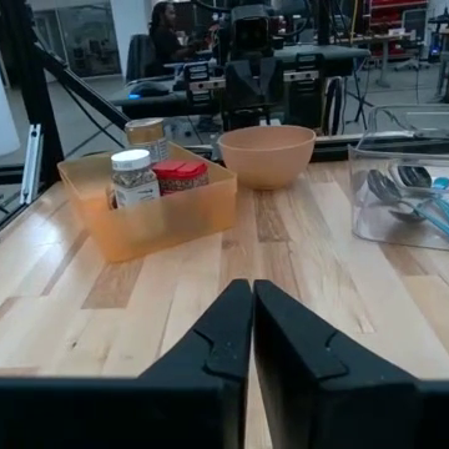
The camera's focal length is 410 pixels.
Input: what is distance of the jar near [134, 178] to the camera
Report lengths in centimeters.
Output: 46.5 centimeters.
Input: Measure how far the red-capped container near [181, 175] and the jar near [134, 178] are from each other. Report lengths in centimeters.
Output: 5.6 centimeters.
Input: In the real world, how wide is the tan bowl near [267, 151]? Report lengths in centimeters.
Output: 12.6 centimeters.
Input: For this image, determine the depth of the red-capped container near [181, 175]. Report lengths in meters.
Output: 0.481 meters.
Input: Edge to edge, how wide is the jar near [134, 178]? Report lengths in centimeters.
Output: 4.8 centimeters.
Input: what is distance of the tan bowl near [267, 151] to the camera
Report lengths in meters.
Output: 0.564 meters.
